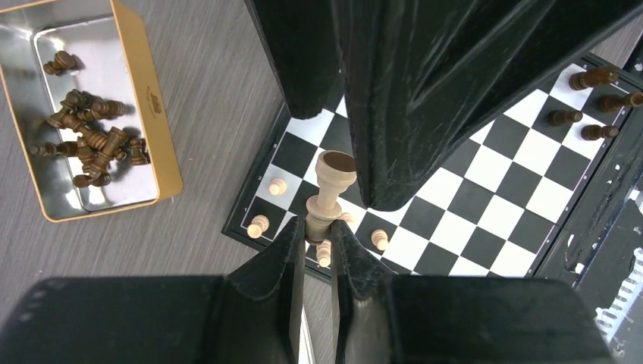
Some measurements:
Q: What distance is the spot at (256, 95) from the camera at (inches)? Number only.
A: 13.2
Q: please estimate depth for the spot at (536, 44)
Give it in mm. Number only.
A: 69
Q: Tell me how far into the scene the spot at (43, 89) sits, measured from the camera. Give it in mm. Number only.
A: 332
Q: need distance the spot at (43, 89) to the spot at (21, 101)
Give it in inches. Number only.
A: 1.3
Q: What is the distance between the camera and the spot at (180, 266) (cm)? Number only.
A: 36.0
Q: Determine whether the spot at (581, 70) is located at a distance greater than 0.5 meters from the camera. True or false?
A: false
